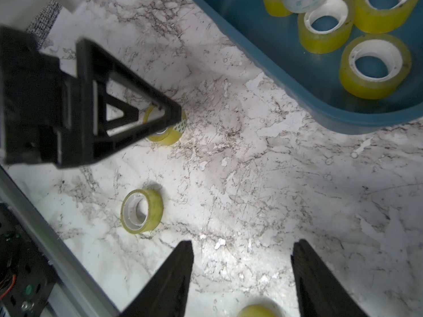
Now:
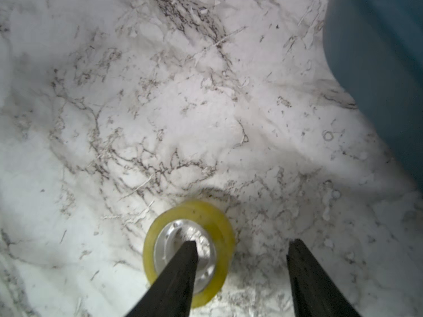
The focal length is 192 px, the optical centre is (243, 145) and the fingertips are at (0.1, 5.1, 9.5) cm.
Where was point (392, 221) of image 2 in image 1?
[254, 87]
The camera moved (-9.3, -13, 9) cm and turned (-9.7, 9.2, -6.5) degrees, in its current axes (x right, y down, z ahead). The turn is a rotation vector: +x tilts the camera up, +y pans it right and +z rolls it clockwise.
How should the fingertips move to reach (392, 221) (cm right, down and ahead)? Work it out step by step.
In image 1: (254, 87)
Lens distortion: small
Without the rotation = (254, 87) rotated by (9.7, -9.2, 6.5) degrees = (232, 49)
Shift in y = 49 - 221 = -172 px
Pixels from centre = 49 - 145 = -96 px
Depth = (focal length × move down - pixels from centre × move ahead) / shift = (192 × (-13) - (-96) × 9) / (-172) = (-2496 - (-864)) / (-172) = -1632 / (-172) = 9.5 cm
Right of the camera ≈ 7.4 cm
Down from the camera ≈ 3.5 cm
Offset = (right, down, depth) - fingertips = (7.4, 3.5, 9.5) - (0.1, 5.1, 9.5) = (7.3, -1.6, 0.0) cm
Between the fingers? no
